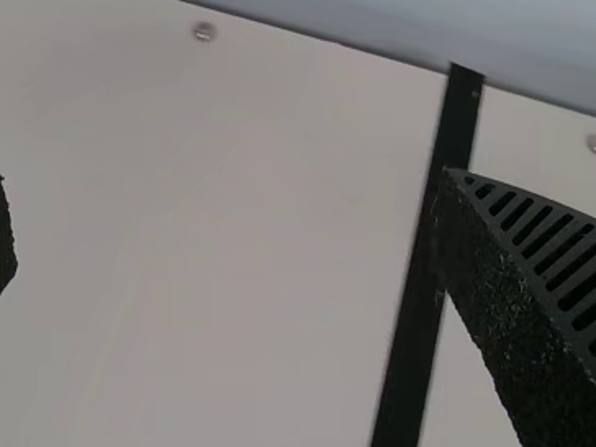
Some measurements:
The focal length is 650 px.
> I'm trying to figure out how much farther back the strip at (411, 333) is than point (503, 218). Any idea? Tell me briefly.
0.254 m behind.
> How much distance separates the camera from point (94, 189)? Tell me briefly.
Looks like 0.361 m.
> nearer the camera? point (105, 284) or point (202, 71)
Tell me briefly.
Pretty sure it's point (105, 284).
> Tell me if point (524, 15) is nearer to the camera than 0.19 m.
No.
